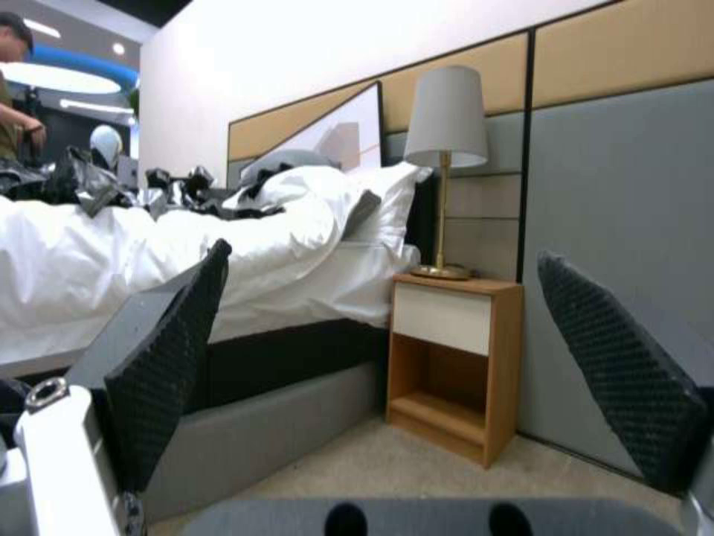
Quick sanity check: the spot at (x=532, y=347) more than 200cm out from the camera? no
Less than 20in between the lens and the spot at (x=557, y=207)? no
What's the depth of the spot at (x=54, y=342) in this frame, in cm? 62cm
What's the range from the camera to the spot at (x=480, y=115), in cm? 128cm
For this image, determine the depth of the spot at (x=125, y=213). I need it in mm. 719mm
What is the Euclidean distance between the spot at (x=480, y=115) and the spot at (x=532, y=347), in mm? 641mm
